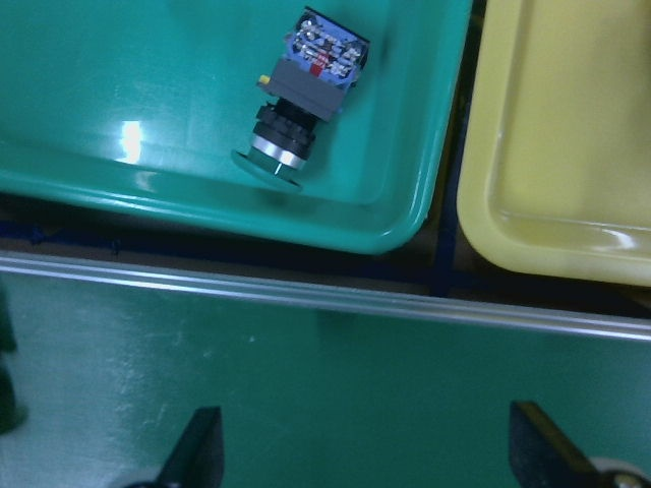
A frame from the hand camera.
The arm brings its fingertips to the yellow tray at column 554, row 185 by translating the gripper 10.5 cm to the right, 7.8 cm up and 9.3 cm forward.
